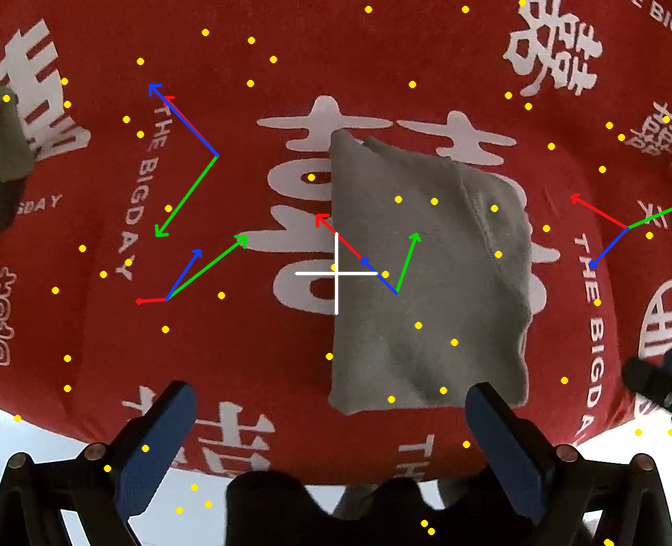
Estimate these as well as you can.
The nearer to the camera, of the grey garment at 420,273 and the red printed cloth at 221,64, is the grey garment.
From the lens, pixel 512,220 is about 30 cm away.
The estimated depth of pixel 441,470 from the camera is 31 cm.
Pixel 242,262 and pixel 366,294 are 15 cm apart.
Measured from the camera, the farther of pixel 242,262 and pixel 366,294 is pixel 242,262.
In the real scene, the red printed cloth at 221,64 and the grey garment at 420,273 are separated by 36 cm, point to point.
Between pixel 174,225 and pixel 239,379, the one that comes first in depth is pixel 239,379.
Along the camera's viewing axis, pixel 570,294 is 33 cm out.
